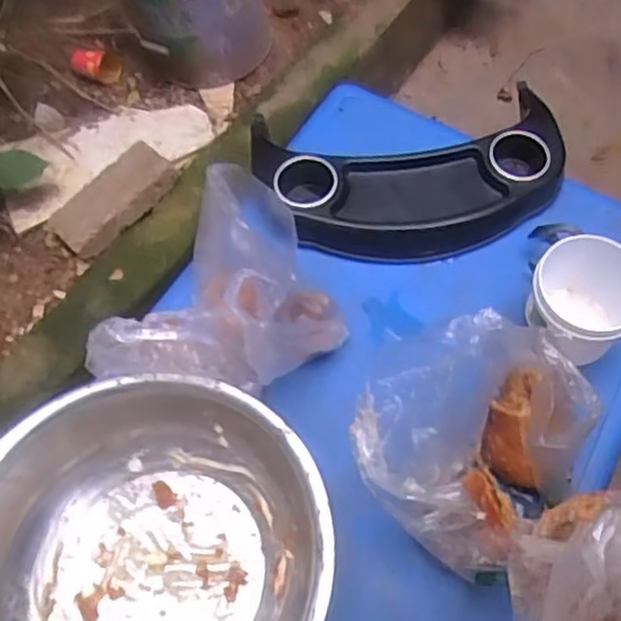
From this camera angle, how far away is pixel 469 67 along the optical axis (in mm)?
1481

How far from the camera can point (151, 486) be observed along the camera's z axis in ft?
2.672

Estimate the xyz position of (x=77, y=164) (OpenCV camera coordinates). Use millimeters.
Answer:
(-432, -277, 1375)

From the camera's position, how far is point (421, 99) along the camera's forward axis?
4.933 ft

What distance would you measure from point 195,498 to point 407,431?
0.871ft

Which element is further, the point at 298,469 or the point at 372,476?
the point at 298,469

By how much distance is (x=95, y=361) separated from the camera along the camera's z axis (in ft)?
2.582

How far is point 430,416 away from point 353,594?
226 mm

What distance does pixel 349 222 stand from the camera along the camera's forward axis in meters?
0.888

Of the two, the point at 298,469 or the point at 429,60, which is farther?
the point at 429,60

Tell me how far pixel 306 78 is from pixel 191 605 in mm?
929

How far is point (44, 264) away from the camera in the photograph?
129.9 centimetres

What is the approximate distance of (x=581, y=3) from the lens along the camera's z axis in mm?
1391

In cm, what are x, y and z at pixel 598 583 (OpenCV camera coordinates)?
(14.8, 14.0, 35.7)

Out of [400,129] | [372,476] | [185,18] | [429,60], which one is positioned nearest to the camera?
[372,476]

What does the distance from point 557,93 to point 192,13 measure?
799 mm

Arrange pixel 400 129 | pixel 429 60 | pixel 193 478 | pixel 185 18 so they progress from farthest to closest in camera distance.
pixel 429 60 > pixel 185 18 > pixel 400 129 > pixel 193 478

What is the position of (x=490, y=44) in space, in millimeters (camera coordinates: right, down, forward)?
(391, -580, 1459)

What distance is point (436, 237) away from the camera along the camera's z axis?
0.891 meters

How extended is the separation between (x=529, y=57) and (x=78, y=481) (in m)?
1.231

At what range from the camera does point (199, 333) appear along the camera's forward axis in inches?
29.52

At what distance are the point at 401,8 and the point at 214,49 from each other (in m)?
0.382

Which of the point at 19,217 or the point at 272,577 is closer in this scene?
the point at 272,577
